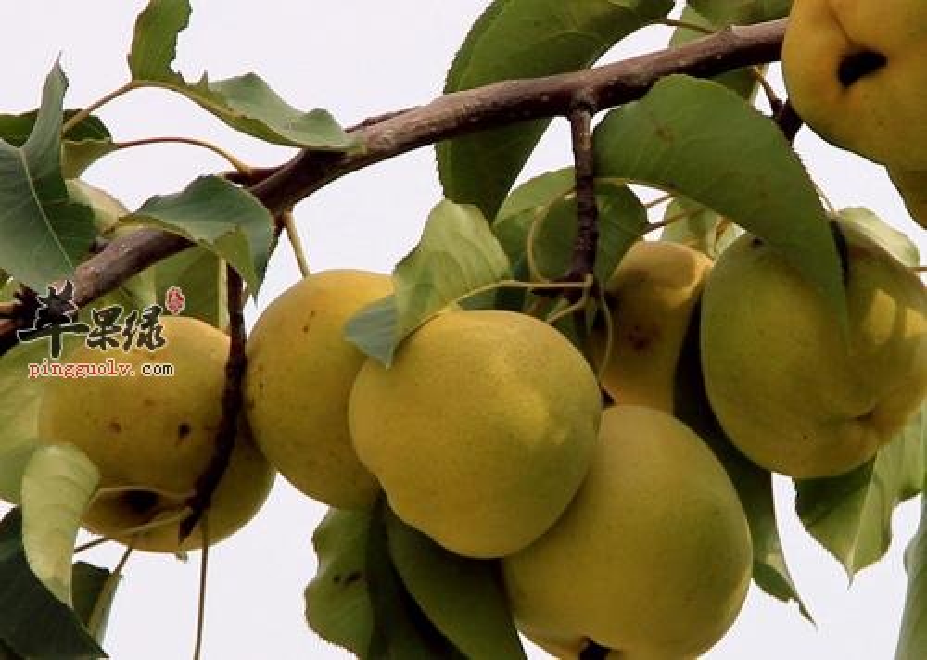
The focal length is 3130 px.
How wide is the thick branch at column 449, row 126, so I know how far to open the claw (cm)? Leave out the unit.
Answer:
1.2
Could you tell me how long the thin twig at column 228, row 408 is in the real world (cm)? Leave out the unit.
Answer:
8.5
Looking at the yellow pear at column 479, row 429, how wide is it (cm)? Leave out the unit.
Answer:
6.8
